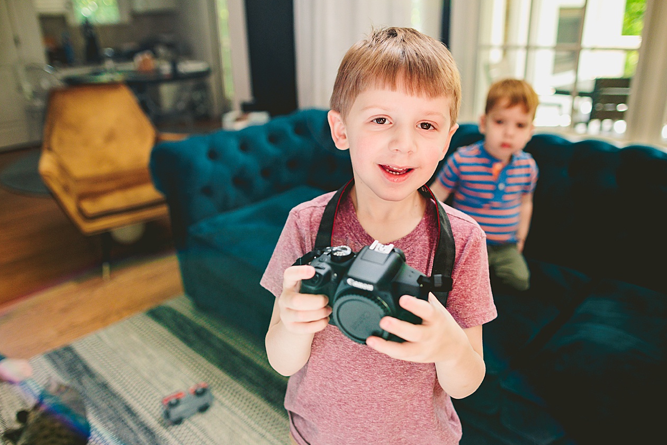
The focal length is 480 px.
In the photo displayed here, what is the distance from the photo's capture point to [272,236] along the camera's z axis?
5.17ft

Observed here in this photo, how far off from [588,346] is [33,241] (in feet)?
8.80

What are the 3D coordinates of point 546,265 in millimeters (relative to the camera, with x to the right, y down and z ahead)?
(610, 124, 1385)

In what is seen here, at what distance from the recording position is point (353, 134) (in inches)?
21.3

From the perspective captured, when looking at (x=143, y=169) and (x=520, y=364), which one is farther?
(x=143, y=169)

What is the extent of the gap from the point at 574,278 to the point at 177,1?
545 centimetres

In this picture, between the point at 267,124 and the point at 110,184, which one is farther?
the point at 110,184

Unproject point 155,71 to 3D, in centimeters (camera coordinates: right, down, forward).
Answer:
(-162, -138, 431)

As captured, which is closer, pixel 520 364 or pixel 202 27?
pixel 520 364

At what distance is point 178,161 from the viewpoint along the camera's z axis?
1.70m

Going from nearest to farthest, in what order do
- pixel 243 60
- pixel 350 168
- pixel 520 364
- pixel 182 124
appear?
pixel 520 364, pixel 350 168, pixel 243 60, pixel 182 124

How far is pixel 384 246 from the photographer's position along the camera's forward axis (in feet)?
1.52

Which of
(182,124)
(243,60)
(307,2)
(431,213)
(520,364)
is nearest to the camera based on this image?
(431,213)

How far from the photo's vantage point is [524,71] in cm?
185

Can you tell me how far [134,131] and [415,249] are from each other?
7.86ft

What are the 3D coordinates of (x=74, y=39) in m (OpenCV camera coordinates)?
(-1.60, -1.12, 2.89)

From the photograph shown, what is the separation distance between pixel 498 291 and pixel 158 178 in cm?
127

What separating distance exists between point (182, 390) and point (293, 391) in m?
0.91

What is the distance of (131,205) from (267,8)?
1292 millimetres

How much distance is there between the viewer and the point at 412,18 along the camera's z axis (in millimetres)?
1778

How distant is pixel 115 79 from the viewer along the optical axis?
3834 mm

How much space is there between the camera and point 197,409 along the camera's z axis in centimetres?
135

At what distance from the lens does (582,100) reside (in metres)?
1.77
